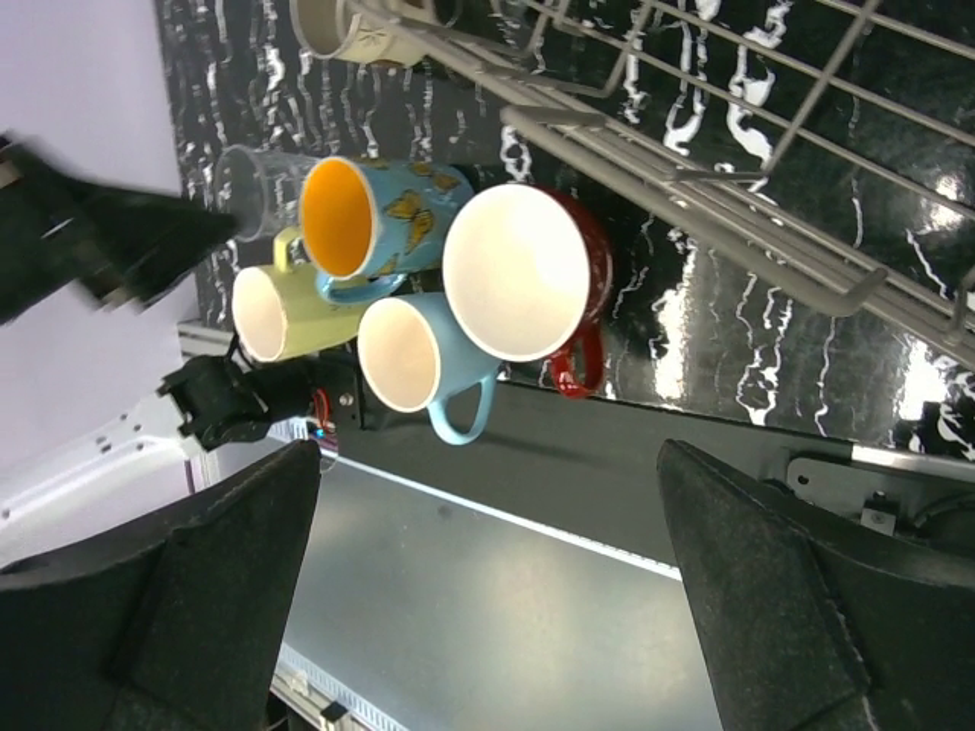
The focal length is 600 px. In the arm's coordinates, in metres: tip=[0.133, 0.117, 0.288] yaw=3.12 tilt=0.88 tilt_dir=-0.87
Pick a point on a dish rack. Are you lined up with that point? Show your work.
Dish rack: at (817, 259)
Spot straight below the gripper: (778, 311)
Offset right in the image: about 0.046 m
Offset up in the image: about 0.042 m
Image right, in the arm's axes = (cos(yaw), sin(yaw)) = (cos(3.12), sin(3.12)) = (-1.000, 0.022)
Image up, in the arm's axes = (-sin(yaw), cos(yaw)) = (-0.022, -1.000)
Move = offset right * image right + offset up * image up = 0.046 * (-1.000, 0.022) + 0.042 * (-0.022, -1.000) = (-0.047, -0.041) m
New position = tip + move = (0.133, 0.117) + (-0.047, -0.041) = (0.086, 0.076) m
Length of the move = sqrt((-0.047)^2 + (-0.041)^2) = 0.062 m
Lined up (within 0.02 m)? 0.062 >= 0.02, so no
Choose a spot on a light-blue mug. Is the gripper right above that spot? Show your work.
Light-blue mug: at (418, 358)
Spot straight below the gripper: (778, 311)
Offset right in the image: about -0.232 m
Offset up in the image: about -0.047 m
Image right, in the arm's axes = (cos(yaw), sin(yaw)) = (cos(3.12), sin(3.12)) = (-1.000, 0.022)
Image up, in the arm's axes = (-sin(yaw), cos(yaw)) = (-0.022, -1.000)
Move = offset right * image right + offset up * image up = -0.232 * (-1.000, 0.022) + (-0.047) * (-0.022, -1.000) = (0.233, 0.042) m
New position = tip + move = (0.133, 0.117) + (0.233, 0.042) = (0.366, 0.159) m
Length of the move = sqrt(0.233^2 + 0.042^2) = 0.237 m
Lined up (within 0.02 m)? 0.237 >= 0.02, so no
